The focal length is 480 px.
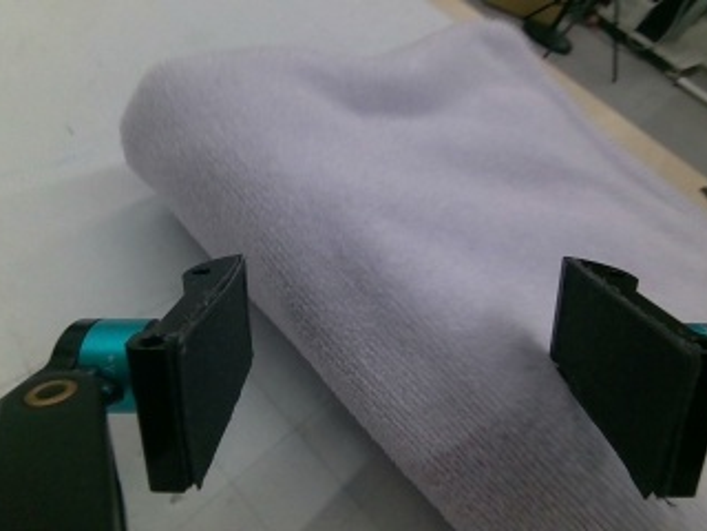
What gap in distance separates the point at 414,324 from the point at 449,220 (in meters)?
0.03

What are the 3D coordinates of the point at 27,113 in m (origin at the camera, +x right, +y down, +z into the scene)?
(-0.105, -0.049, 0.153)

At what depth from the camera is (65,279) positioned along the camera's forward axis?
124 millimetres

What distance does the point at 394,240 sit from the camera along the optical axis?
11.0 centimetres

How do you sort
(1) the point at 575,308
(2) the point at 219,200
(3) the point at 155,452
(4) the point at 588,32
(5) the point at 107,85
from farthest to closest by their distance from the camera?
(4) the point at 588,32, (5) the point at 107,85, (2) the point at 219,200, (1) the point at 575,308, (3) the point at 155,452

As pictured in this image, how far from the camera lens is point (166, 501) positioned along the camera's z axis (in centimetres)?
10.2

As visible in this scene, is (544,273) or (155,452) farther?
(544,273)

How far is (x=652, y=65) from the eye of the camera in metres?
2.65

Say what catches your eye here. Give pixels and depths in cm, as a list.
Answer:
- folded pale lilac towel (418,222): 10.9 cm

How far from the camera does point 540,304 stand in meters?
0.10

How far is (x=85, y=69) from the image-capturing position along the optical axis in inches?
6.90

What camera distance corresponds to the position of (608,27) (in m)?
2.56

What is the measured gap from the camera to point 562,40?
90.06 inches

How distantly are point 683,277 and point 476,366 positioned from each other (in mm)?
121

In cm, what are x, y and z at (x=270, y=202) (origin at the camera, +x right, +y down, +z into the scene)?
(-1.9, -1.4, 10.9)

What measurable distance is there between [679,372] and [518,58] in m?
0.18

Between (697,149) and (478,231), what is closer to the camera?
(478,231)

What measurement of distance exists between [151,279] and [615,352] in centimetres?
11.3
